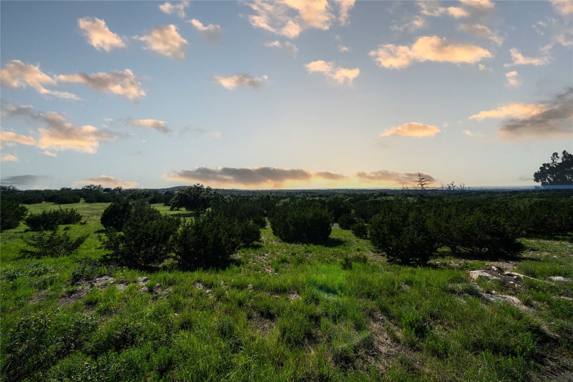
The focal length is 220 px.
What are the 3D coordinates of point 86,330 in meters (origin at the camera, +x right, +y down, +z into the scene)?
(-4.36, 3.04, 4.72)

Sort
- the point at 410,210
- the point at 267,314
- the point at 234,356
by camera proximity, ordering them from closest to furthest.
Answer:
the point at 234,356 → the point at 267,314 → the point at 410,210

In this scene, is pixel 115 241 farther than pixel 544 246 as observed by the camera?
No

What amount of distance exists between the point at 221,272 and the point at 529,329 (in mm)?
10793

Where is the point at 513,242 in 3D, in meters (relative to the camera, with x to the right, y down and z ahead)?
(16.14, 3.70, 15.44)

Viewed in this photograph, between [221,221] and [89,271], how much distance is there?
999cm

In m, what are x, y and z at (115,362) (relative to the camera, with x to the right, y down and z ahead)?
(-3.11, 3.11, 3.94)

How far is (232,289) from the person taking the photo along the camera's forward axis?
7066 mm

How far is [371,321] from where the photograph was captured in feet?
17.9

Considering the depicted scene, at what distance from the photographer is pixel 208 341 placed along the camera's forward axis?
4.55 metres

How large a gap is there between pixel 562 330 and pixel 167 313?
915cm

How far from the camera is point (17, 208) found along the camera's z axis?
94.0 feet

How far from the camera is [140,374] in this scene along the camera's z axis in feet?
12.4

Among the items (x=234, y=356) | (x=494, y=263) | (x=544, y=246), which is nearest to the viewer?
(x=234, y=356)

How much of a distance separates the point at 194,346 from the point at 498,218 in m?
21.6

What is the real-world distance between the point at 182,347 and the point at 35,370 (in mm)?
2396

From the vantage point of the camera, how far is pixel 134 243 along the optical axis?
11812 millimetres

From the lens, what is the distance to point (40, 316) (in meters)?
5.03

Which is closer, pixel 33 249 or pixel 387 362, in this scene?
pixel 387 362

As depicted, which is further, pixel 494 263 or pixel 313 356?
pixel 494 263

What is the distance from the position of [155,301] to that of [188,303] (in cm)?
114

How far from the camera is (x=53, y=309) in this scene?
19.5ft

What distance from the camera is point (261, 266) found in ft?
44.9
